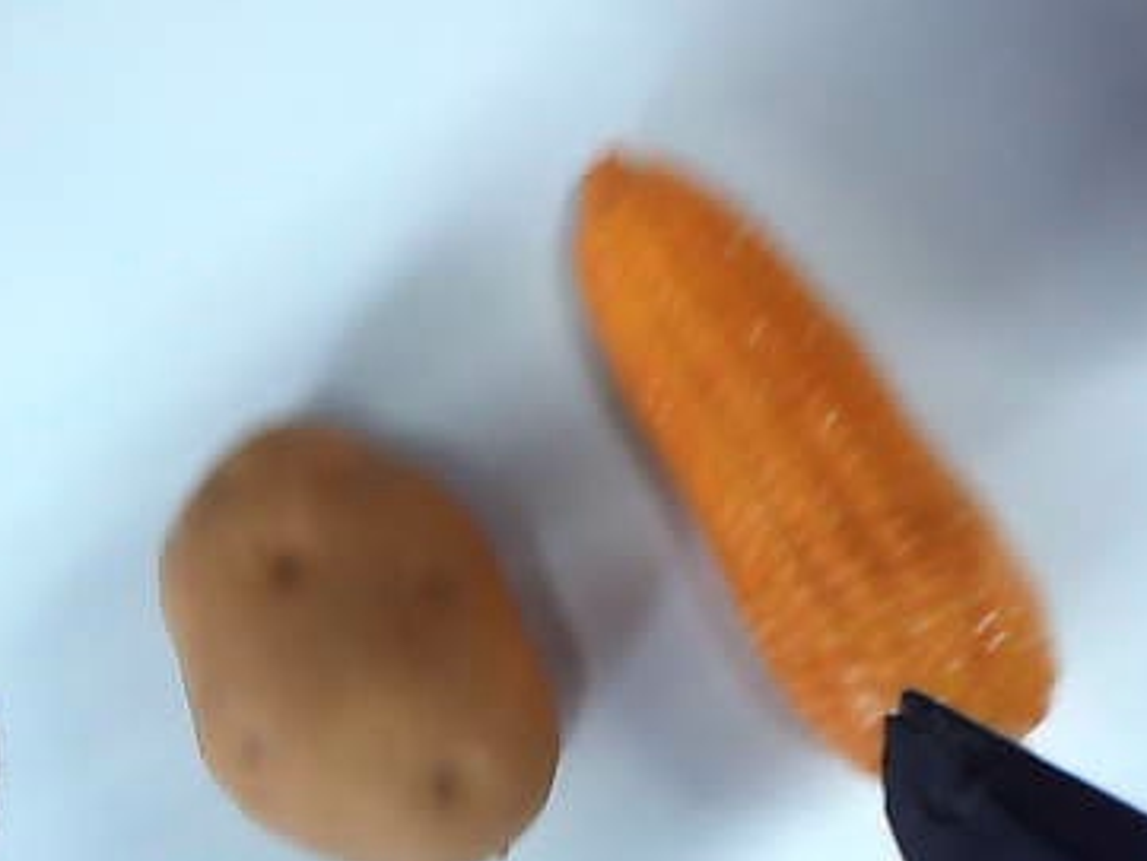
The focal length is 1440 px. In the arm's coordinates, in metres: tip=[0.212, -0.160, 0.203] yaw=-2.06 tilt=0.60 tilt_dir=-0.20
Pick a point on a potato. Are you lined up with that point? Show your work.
Potato: pixel (354, 646)
Going straight down, the gripper lands at: (603, 757)
Error right in the picture ≈ -0.037 m
Error up in the picture ≈ 0.018 m
Picture right, in the arm's axes = (cos(yaw), sin(yaw)) = (cos(-2.06), sin(-2.06)) = (-0.470, -0.883)
Picture up, in the arm's axes = (-sin(yaw), cos(yaw)) = (0.883, -0.470)
Move = error right * picture right + error up * picture up = -0.037 * (-0.470, -0.883) + 0.018 * (0.883, -0.470) = (0.033, 0.024) m
New position = tip + move = (0.212, -0.160) + (0.033, 0.024) = (0.245, -0.136) m
Length of the move = sqrt(0.033^2 + 0.024^2) = 0.041 m
Lined up (within 0.02 m)? 0.041 >= 0.02, so no
